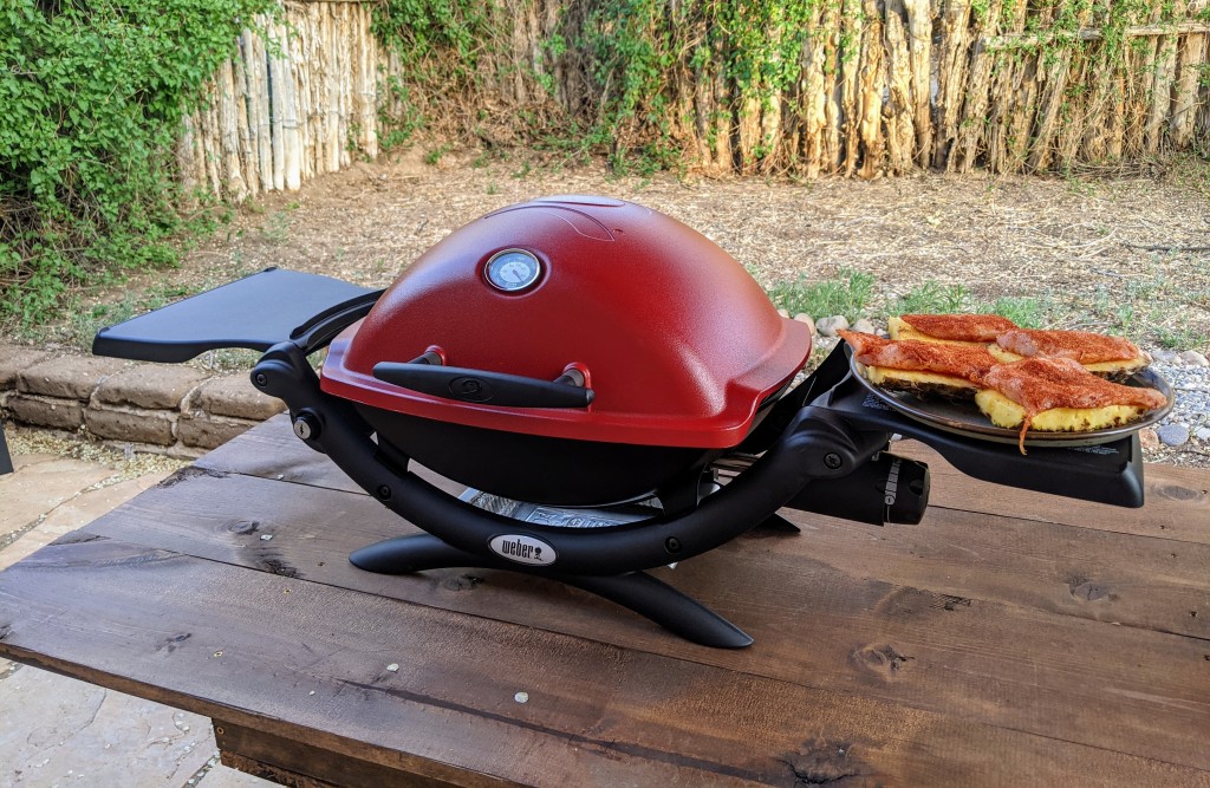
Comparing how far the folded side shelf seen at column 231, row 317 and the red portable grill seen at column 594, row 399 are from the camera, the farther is the folded side shelf.
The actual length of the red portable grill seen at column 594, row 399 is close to 0.98 metres.
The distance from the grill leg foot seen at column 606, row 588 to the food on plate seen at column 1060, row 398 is 0.48 metres.
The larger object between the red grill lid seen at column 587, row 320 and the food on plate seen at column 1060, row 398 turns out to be the red grill lid.
